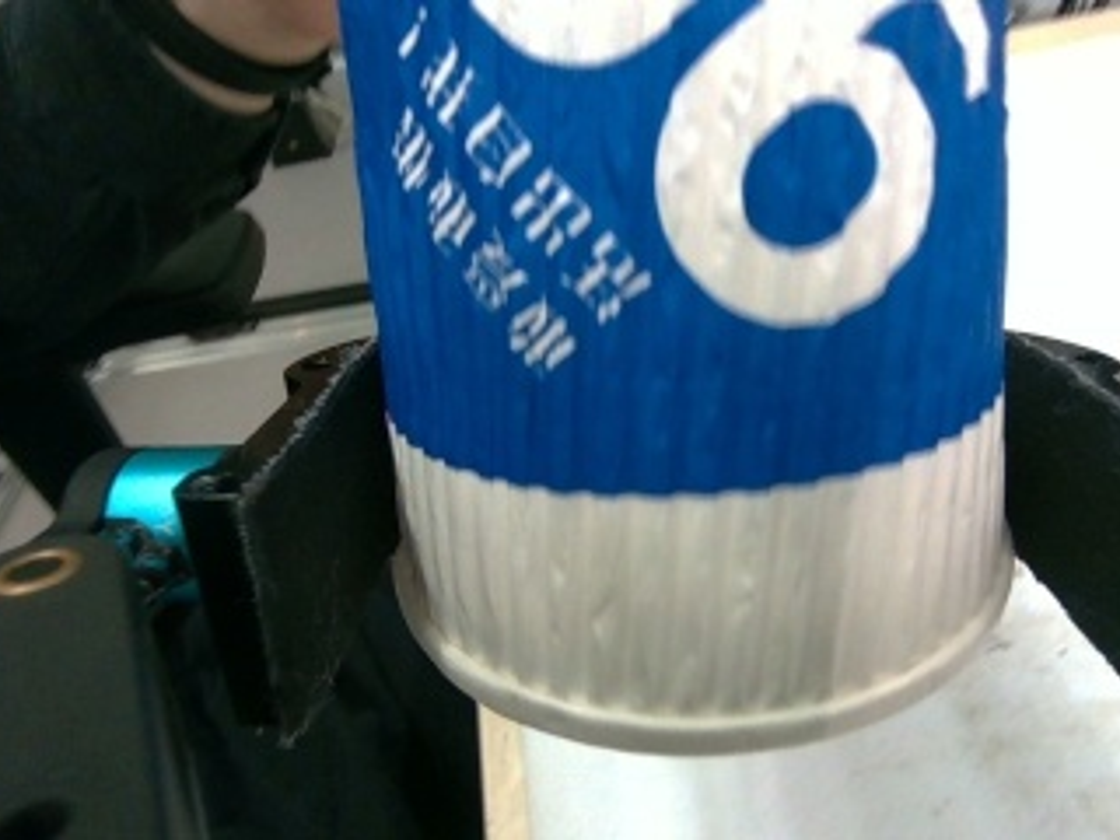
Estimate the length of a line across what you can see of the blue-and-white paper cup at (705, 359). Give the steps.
Actual size ~ 6.5 cm
Endpoints: (387, 364), (1003, 356)
Size in pixels = sqrt((1003 - 387)**2 + (364 - 356)**2) = 616 px
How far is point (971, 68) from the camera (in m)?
0.066
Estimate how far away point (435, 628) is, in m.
0.090
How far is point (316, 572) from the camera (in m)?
0.079
